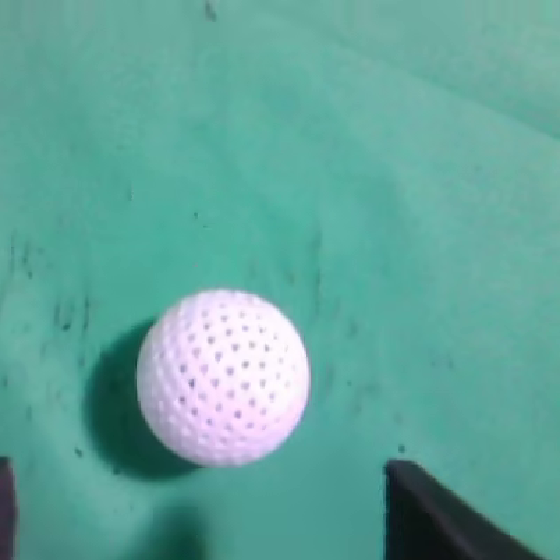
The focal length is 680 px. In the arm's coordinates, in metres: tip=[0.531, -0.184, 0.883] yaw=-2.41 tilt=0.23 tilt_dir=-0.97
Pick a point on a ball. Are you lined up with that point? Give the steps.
Ball: pixel (223, 361)
Going straight down, the gripper lands at: (187, 399)
Offset right in the image ≈ 0.008 m
Offset up in the image ≈ 0.008 m
Image right, in the arm's axes = (cos(yaw), sin(yaw)) = (cos(-2.41), sin(-2.41)) = (-0.744, -0.668)
Image up, in the arm's axes = (-sin(yaw), cos(yaw)) = (0.668, -0.744)
Move = offset right * image right + offset up * image up = 0.008 * (-0.744, -0.668) + 0.008 * (0.668, -0.744) = (-0.001, -0.011) m
Goal = tip + move = (0.531, -0.184) + (-0.001, -0.011) = (0.530, -0.195) m
Length of the move = sqrt((-0.001)^2 + (-0.011)^2) = 0.011 m
Lined up (within 0.02 m)? 0.011 < 0.02, so yes
